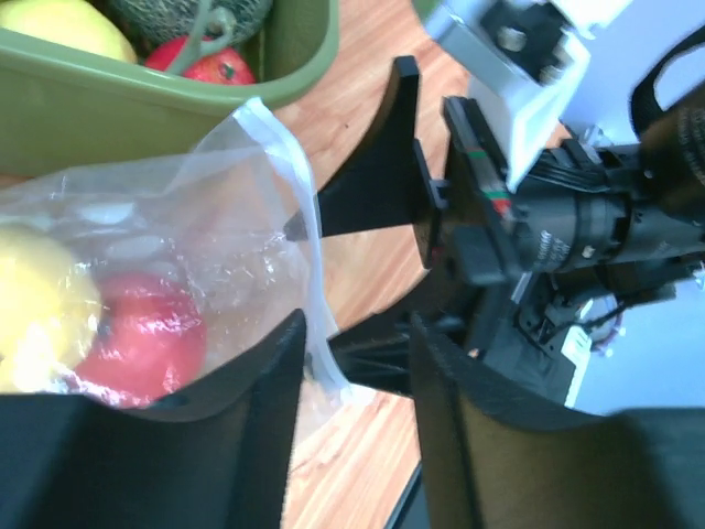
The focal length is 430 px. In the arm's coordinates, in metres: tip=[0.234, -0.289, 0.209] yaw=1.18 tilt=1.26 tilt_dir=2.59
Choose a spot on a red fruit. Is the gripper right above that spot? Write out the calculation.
Red fruit: pixel (224, 68)
Where the gripper would land: (237, 378)
Error right in the image ≈ -0.049 m
Error up in the image ≈ 0.179 m
Image right, in the arm's axes = (cos(yaw), sin(yaw)) = (cos(1.18), sin(1.18)) = (0.381, 0.925)
Image up, in the arm's axes = (-sin(yaw), cos(yaw)) = (-0.925, 0.381)
Move = error right · image right + error up · image up = -0.049 · (0.381, 0.925) + 0.179 · (-0.925, 0.381) = (-0.184, 0.023) m
Target = tip + move = (0.234, -0.289) + (-0.184, 0.023) = (0.050, -0.266) m
Distance to move = √((-0.184)² + 0.023²) = 0.185 m
Lined up (within 0.02 m)? 0.185 ≥ 0.02, so no
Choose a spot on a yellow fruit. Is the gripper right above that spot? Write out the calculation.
Yellow fruit: pixel (69, 22)
Where the gripper would land: (237, 378)
Error right in the image ≈ -0.131 m
Error up in the image ≈ 0.173 m
Image right, in the arm's axes = (cos(yaw), sin(yaw)) = (cos(1.18), sin(1.18)) = (0.381, 0.925)
Image up, in the arm's axes = (-sin(yaw), cos(yaw)) = (-0.925, 0.381)
Move = error right · image right + error up · image up = -0.131 · (0.381, 0.925) + 0.173 · (-0.925, 0.381) = (-0.210, -0.055) m
Target = tip + move = (0.234, -0.289) + (-0.210, -0.055) = (0.024, -0.344) m
Distance to move = √((-0.210)² + (-0.055)²) = 0.217 m
Lined up (within 0.02 m)? 0.217 ≥ 0.02, so no
